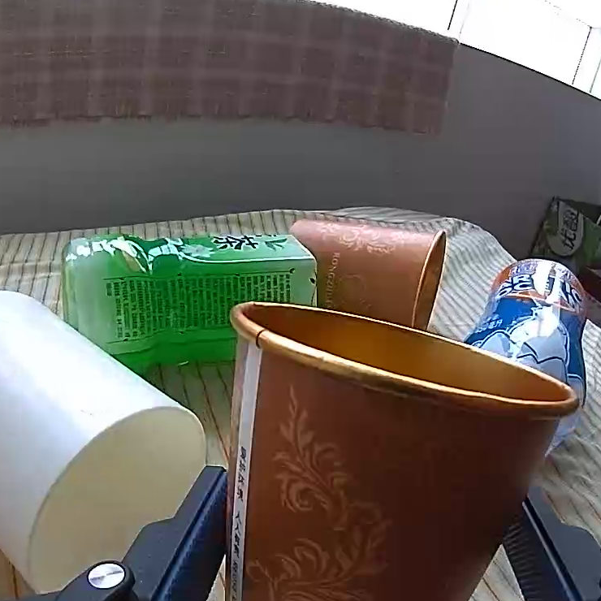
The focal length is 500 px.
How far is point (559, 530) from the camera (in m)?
0.090
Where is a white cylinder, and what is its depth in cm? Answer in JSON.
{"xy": [64, 451], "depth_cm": 10.1}
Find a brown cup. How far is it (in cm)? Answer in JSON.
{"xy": [389, 454], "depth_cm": 7.2}
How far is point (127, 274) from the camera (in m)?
0.186
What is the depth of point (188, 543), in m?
0.085
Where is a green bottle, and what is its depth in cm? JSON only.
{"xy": [149, 300], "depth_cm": 19.2}
